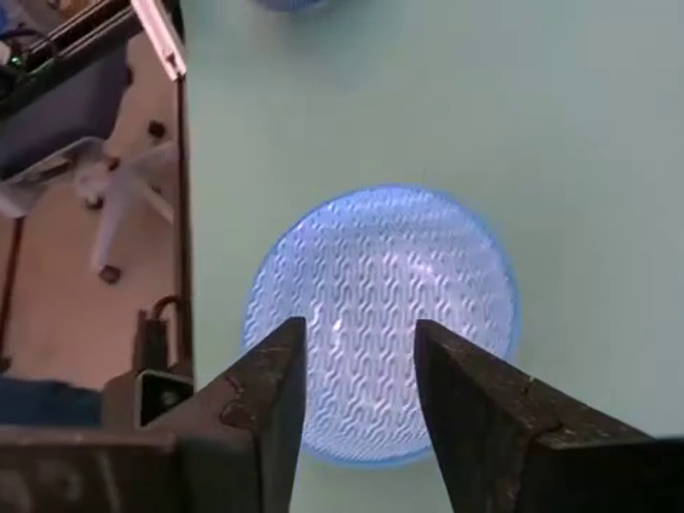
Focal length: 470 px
the grey-blue patterned bowl @ (388, 261) left-right relation to gripper ... right
approach-axis distance from the fingertips to the grey-blue patterned bowl @ (388, 261) (millimetres) ... 108
